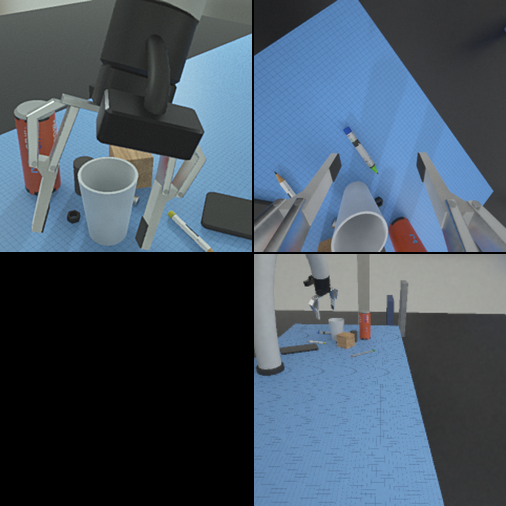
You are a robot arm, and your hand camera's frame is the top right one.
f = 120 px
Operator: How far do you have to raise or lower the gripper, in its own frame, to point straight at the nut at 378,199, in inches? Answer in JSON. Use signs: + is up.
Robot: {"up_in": -5.7}
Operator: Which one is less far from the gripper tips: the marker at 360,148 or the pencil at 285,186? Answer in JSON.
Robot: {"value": "marker"}
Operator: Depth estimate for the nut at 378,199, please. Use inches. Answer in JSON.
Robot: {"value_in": 9.4}
